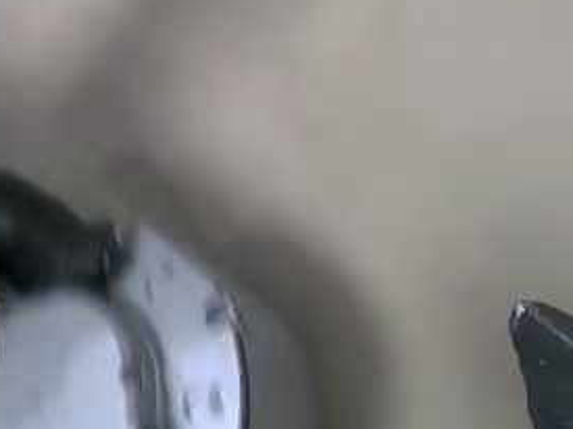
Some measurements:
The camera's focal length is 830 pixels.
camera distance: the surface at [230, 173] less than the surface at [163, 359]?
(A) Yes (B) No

(B)

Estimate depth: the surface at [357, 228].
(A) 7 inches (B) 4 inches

(A)

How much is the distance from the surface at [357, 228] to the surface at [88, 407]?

3 inches

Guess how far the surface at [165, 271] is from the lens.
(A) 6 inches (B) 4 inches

(A)

